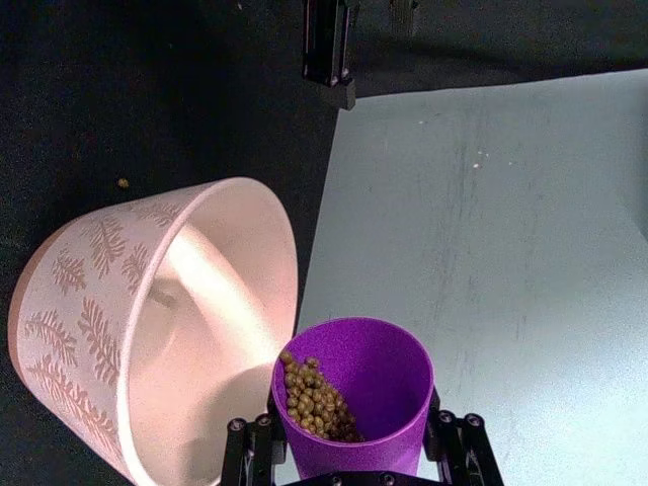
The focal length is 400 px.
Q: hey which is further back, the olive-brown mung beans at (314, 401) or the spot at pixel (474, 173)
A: The spot at pixel (474, 173).
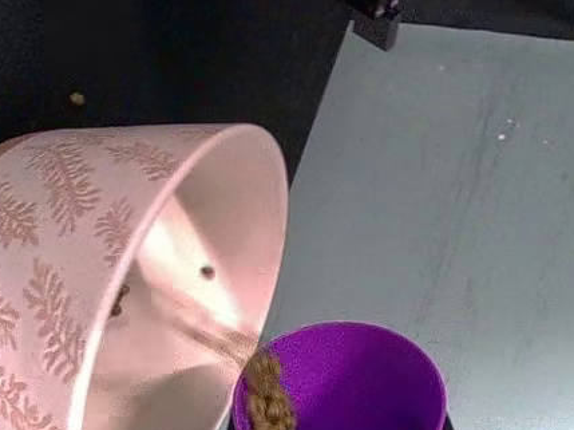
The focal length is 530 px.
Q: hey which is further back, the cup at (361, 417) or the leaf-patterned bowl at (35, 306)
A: The cup.
